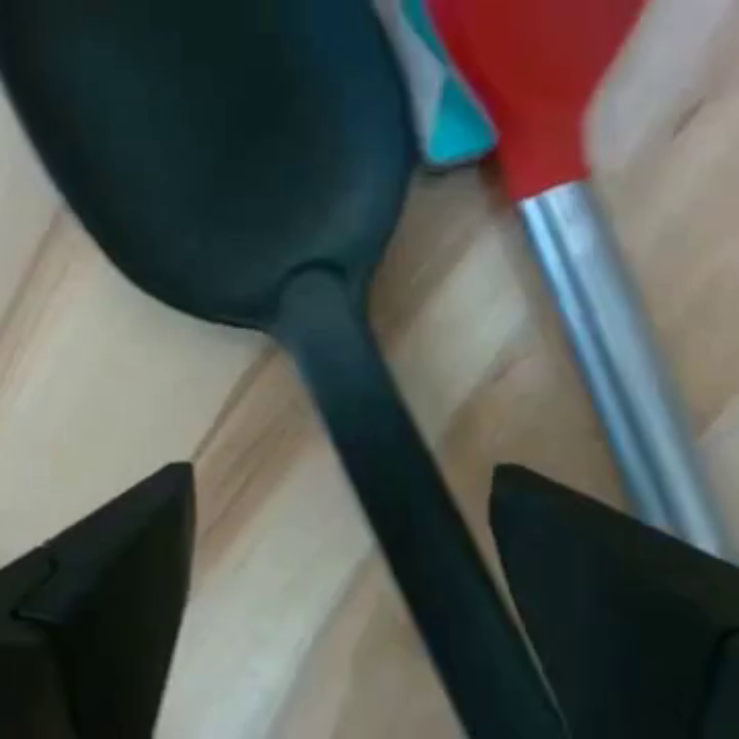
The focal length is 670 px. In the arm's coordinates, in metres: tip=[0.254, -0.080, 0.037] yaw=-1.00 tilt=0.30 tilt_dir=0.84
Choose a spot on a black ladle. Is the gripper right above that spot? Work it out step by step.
Black ladle: pixel (198, 142)
Where the gripper would land: (346, 481)
Gap right in the picture: about -0.029 m
Gap up in the picture: about 0.062 m
Picture right, in the arm's axes = (cos(yaw), sin(yaw)) = (cos(-1.00), sin(-1.00)) = (0.540, -0.841)
Picture up, in the arm's axes = (-sin(yaw), cos(yaw)) = (0.841, 0.540)
Move = gap right * picture right + gap up * picture up = -0.029 * (0.540, -0.841) + 0.062 * (0.841, 0.540) = (0.036, 0.058) m
Goal = tip + move = (0.254, -0.080) + (0.036, 0.058) = (0.290, -0.022) m
Length of the move = sqrt(0.036^2 + 0.058^2) = 0.068 m
Lined up (within 0.02 m)? 0.068 >= 0.02, so no
